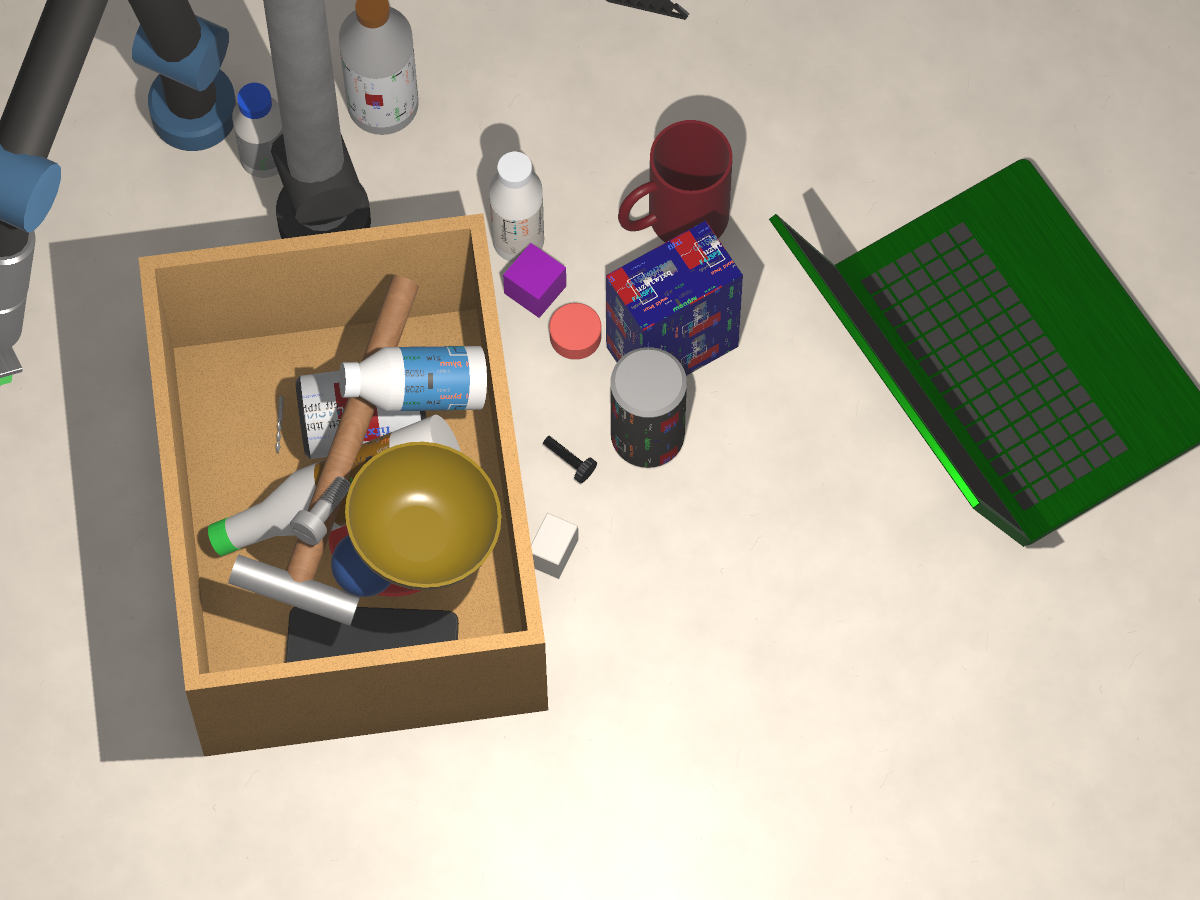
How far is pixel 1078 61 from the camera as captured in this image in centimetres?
389.4

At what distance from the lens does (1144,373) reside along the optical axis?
147.97 inches

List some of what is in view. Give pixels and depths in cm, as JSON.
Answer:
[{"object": "mug", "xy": [684, 181], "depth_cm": 384.3}, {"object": "bolt", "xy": [572, 460], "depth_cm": 372.4}]

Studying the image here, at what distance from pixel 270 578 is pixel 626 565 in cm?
32.6

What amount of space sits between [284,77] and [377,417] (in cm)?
33.0

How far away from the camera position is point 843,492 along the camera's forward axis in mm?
3728

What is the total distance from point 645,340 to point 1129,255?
0.48 metres

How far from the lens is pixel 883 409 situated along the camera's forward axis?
3759 mm

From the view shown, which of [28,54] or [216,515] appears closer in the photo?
[28,54]

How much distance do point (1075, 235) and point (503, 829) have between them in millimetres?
758

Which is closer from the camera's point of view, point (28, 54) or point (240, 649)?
point (28, 54)

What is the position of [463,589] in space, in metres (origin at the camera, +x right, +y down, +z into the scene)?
(-0.120, 0.122, 3.691)

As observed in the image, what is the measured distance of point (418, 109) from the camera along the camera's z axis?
387.7 centimetres

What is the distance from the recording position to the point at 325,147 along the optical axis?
3647mm

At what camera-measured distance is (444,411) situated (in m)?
3.76

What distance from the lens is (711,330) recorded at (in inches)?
146.14

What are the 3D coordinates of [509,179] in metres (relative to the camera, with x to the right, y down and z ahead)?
(-0.079, -0.237, 3.686)
